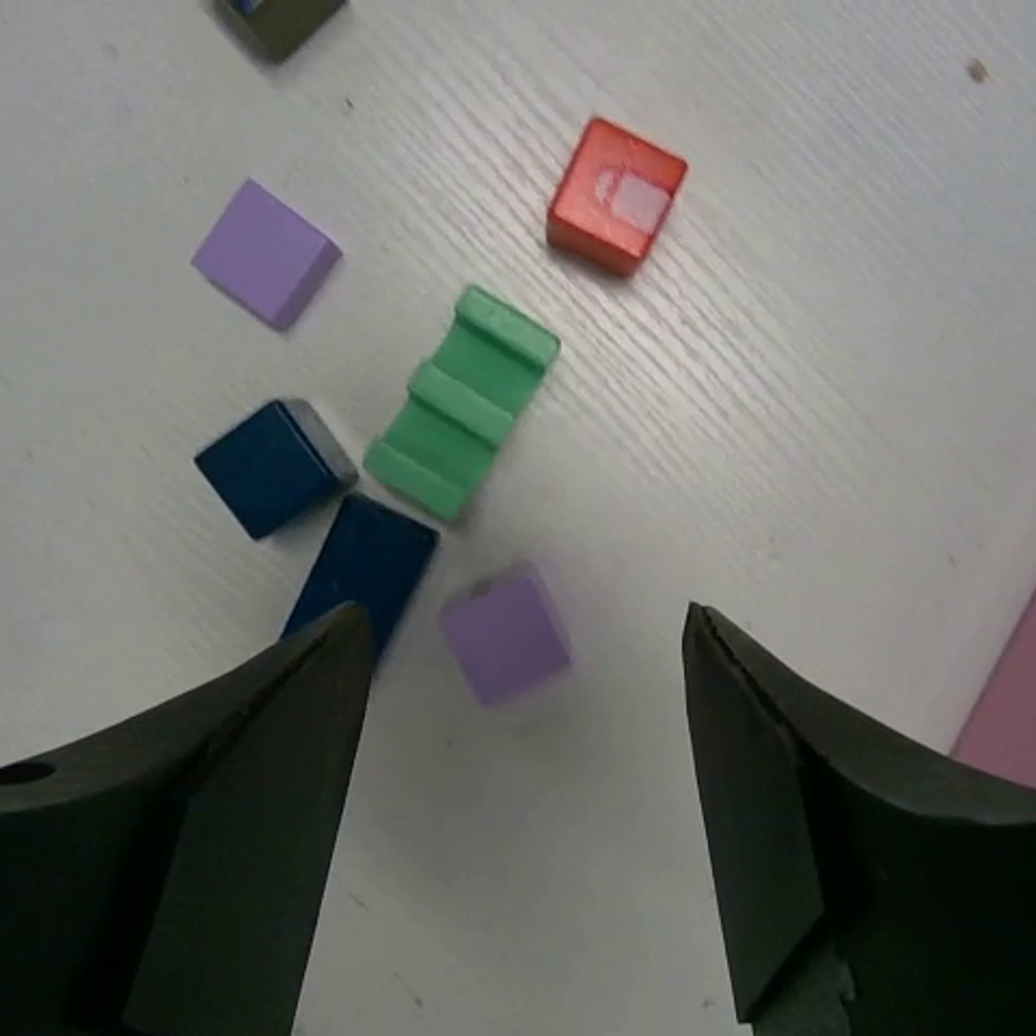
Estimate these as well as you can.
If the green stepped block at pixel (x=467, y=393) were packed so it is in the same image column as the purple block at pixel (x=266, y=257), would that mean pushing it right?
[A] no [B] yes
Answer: [A] no
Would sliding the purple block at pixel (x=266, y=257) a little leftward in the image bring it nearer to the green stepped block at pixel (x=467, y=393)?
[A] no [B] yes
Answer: [A] no
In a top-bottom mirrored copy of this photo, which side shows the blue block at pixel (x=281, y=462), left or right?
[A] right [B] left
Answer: [B] left
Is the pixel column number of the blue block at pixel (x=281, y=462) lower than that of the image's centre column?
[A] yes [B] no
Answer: [A] yes
